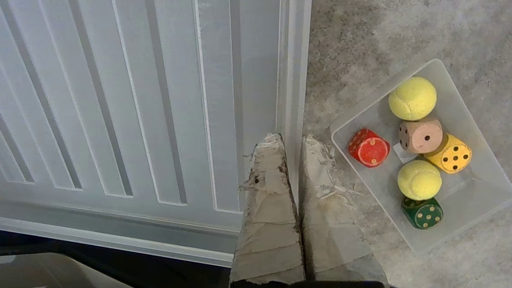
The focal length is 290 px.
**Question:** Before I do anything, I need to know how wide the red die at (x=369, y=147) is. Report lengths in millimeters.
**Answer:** 58mm wide.

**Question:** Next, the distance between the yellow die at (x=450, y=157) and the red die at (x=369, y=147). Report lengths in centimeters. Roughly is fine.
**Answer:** Estimated: 13cm.

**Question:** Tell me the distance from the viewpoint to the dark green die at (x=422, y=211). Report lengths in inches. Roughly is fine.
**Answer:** I'd say 19in.

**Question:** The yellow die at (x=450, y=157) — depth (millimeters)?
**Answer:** I'd estimate 441mm.

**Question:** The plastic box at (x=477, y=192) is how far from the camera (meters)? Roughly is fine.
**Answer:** The camera is 0.48m from the plastic box at (x=477, y=192).

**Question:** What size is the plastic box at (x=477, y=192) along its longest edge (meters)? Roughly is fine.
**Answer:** I make the plastic box at (x=477, y=192) about 0.26m.

